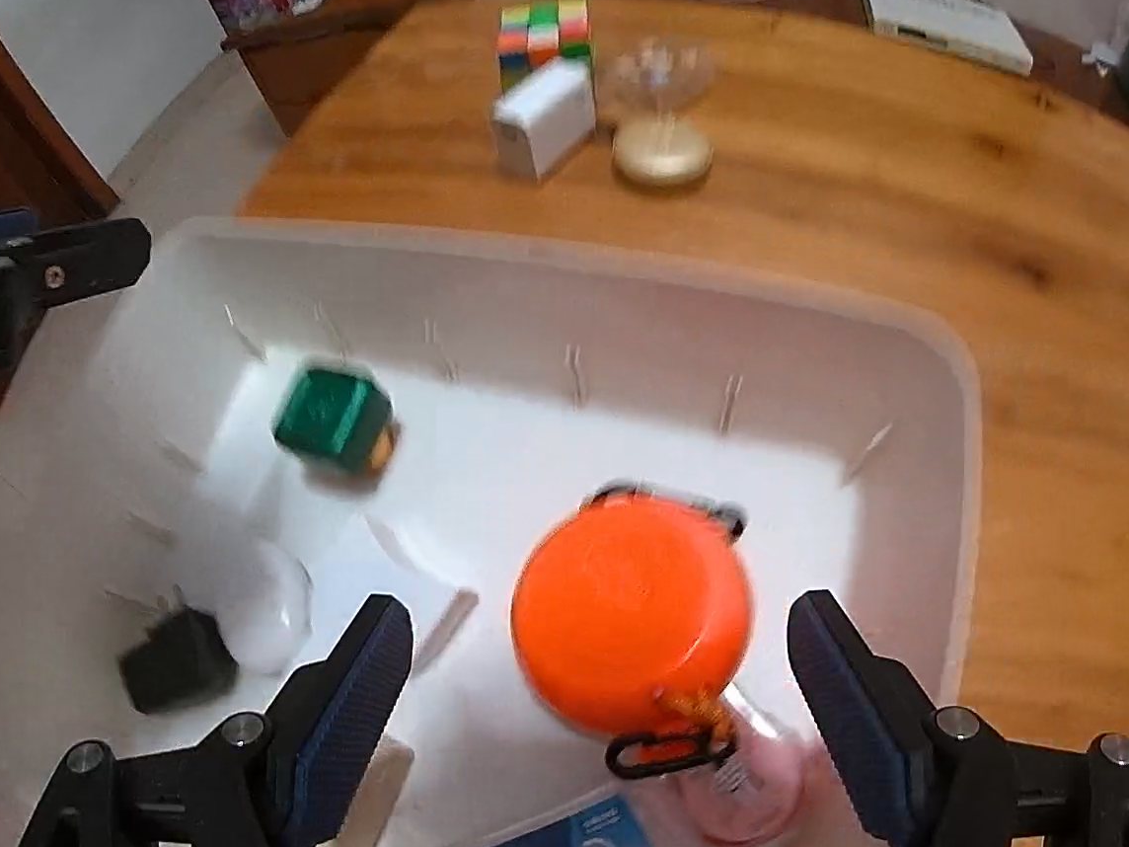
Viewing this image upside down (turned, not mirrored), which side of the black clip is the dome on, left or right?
right

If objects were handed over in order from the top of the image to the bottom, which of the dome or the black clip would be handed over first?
the dome

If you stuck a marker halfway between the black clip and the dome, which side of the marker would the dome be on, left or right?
left

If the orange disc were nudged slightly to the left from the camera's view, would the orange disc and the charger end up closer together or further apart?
closer together

